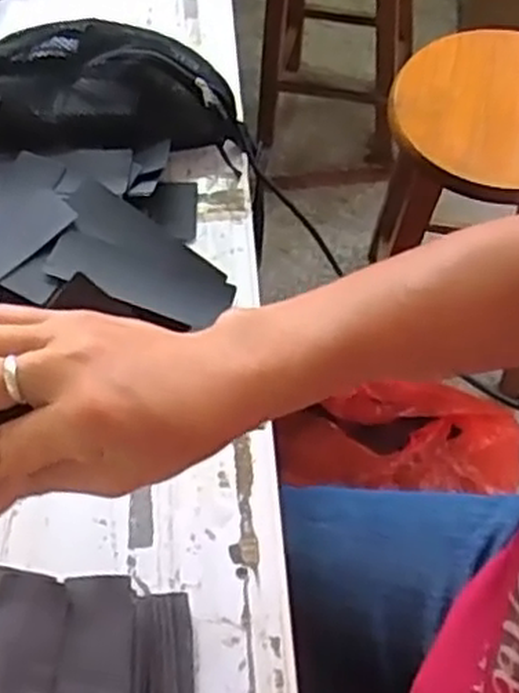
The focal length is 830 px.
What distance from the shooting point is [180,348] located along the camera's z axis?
37.2cm

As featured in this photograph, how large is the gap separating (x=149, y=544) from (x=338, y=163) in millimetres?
1319

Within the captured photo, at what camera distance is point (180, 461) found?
1.201 feet

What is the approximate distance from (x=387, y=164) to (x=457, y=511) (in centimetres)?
123.4

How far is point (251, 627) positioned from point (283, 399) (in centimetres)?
22.4

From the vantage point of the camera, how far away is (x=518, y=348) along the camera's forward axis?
1.470 feet

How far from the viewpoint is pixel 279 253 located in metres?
1.627

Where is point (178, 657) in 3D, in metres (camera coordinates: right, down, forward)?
(-0.049, 0.183, 0.527)

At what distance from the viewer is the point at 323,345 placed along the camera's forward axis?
1.296 ft

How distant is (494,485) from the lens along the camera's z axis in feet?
3.946

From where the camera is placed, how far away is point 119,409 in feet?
1.078

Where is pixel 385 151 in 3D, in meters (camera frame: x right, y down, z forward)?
(0.268, -0.415, 1.723)

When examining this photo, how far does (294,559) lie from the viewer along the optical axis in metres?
0.620

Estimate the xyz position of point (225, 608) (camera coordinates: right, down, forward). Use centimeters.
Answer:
(-2.2, 16.4, 56.0)

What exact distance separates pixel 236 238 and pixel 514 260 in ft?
1.012

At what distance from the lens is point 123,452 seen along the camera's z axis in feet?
1.113

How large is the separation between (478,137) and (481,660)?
2.717ft
